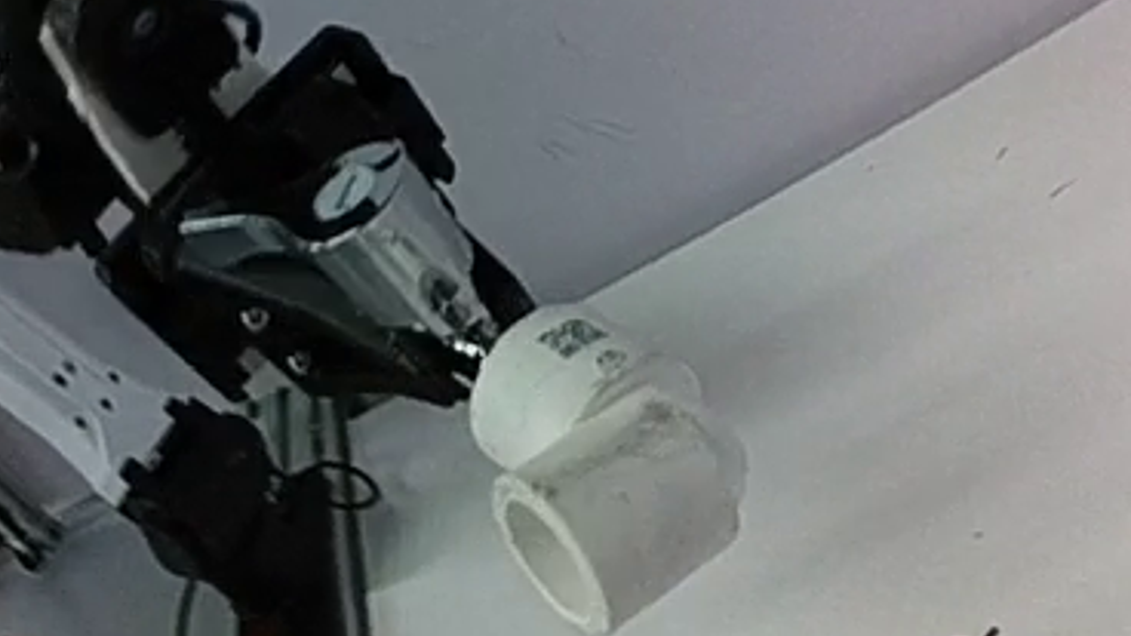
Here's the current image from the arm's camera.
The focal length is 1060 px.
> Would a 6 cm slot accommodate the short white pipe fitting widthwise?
Yes
